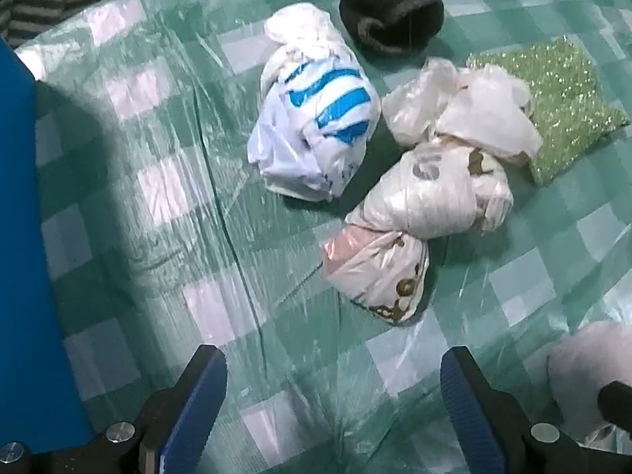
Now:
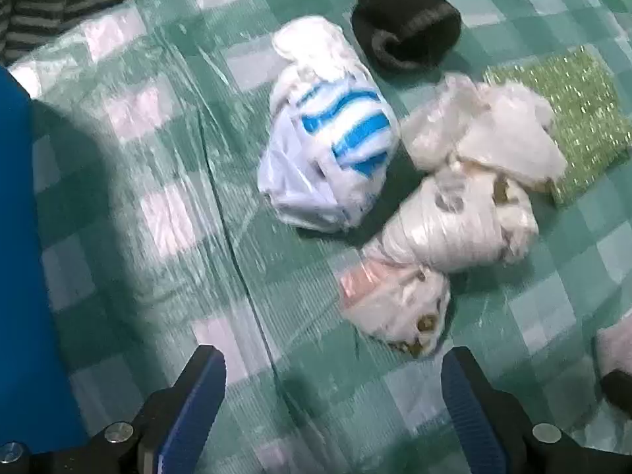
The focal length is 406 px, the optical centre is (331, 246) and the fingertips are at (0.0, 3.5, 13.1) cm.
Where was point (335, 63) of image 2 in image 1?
[321, 44]
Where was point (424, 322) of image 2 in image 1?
[403, 287]
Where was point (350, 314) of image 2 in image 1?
[333, 279]
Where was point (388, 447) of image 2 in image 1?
[370, 413]
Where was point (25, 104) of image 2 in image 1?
[30, 85]
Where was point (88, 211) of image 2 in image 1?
[88, 183]
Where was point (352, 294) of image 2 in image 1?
[335, 259]
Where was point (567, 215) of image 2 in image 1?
[547, 193]
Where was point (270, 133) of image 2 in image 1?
[261, 110]
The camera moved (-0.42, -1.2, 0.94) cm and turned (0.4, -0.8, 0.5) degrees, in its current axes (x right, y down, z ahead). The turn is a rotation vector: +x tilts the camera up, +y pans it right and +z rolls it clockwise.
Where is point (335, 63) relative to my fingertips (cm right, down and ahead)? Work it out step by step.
In image 1: (321, 44)
Lens distortion: too large to triangulate
Depth: about 14.4 cm
Right of the camera: about 0.2 cm
Down from the camera: about -7.0 cm
Offset = (right, down, depth) - fingertips = (0.2, -7.0, 14.4) - (0.0, 3.5, 13.1) = (0.2, -10.5, 1.3) cm
Between the fingers? no
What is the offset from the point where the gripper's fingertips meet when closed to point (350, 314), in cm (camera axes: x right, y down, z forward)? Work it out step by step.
In image 1: (333, 279)
Lens distortion: small
With the camera's turn undone = (333, 279) rotated by (-0.4, 0.8, -0.5) degrees = (339, 282)
Disparity in y = 282 - 314 = -32 px
Pixels from centre = 282 - 246 = 36 px
Depth = (focal length * move down - pixels from centre * move ahead) / disparity = (406 * (-1.2) - 36 * 0.94) / (-32) = (-487.2 - 33.84) / (-32) = -521.04 / (-32) = 16.3 cm
Right of the camera = (x - centre x) * depth / focal length = (350 - 331) * 16.3 / 406 = 0.8 cm
Down from the camera = (y - centre y) * depth / focal length = (314 - 246) * 16.3 / 406 = 2.7 cm
Offset = (right, down, depth) - fingertips = (0.8, 2.7, 16.3) - (0.0, 3.5, 13.1) = (0.8, -0.8, 3.2) cm
Between the fingers? no
